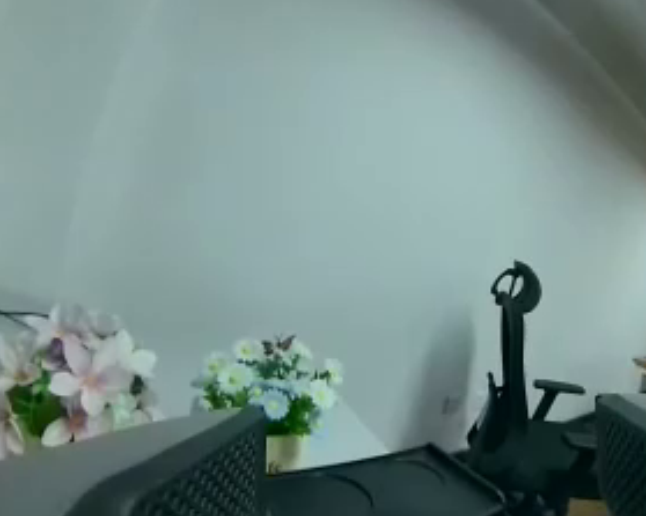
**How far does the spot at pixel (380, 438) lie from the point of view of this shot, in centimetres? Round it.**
144 cm.

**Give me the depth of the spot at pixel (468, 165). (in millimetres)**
1399 mm.

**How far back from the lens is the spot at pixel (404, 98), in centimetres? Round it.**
126 cm.

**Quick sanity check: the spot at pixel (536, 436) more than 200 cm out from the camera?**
No.

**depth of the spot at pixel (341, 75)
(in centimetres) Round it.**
118 cm.

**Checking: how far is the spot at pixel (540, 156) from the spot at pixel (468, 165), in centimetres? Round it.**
53 cm.

